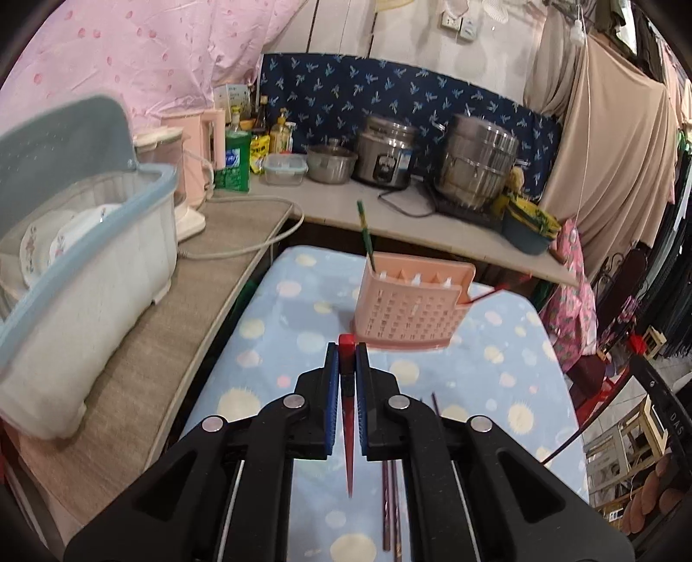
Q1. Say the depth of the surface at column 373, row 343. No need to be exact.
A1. Estimated at 0.43 m.

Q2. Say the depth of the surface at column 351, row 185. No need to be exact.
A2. Estimated at 0.93 m.

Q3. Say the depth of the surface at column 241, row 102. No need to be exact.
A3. Estimated at 0.88 m.

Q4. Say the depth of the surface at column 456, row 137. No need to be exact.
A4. Estimated at 0.75 m.

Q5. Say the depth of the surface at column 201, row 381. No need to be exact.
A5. Estimated at 0.35 m.

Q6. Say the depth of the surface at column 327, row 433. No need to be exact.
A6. Estimated at 0.06 m.

